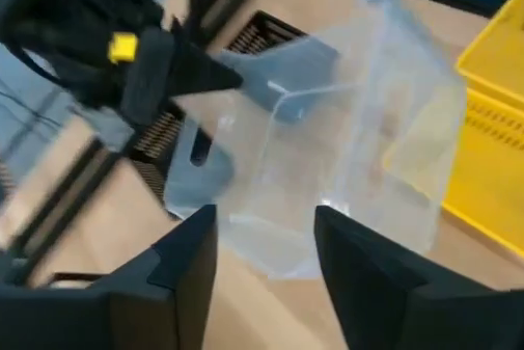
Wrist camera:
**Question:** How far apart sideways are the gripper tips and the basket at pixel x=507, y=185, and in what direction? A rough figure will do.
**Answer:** right 262 mm

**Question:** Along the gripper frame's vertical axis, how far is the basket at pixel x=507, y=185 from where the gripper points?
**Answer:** down 77 mm

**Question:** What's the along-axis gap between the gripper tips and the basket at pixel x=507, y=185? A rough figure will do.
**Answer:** about 213 mm

